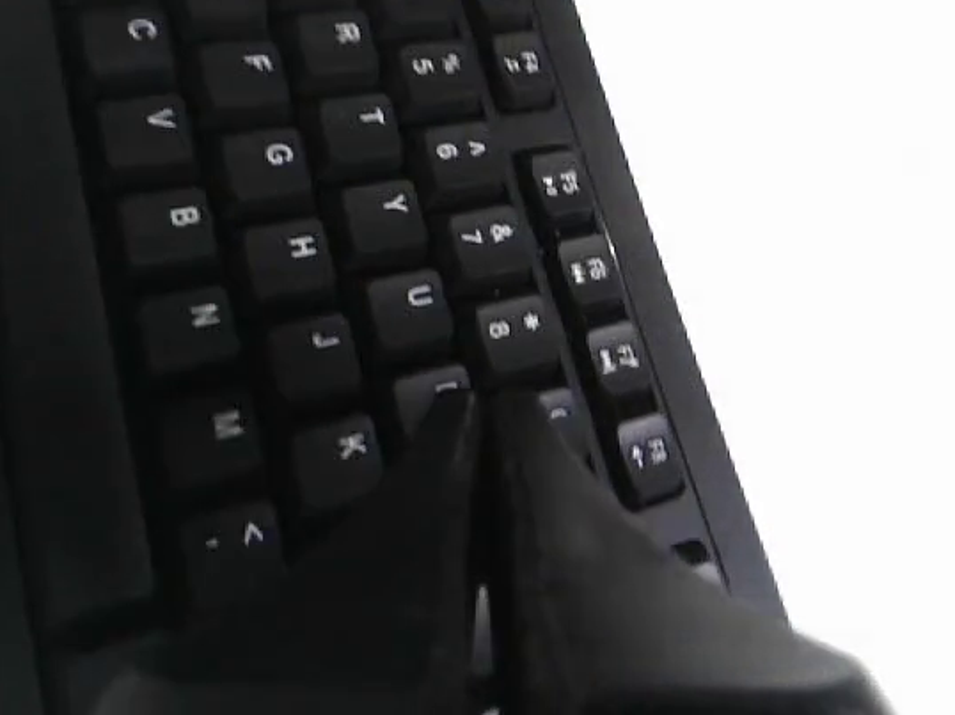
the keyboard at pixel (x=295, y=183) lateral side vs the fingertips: left
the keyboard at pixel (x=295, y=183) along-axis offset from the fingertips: 5.7 centimeters
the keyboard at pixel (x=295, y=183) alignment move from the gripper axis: 3.4 centimeters to the left; 2.9 centimeters up
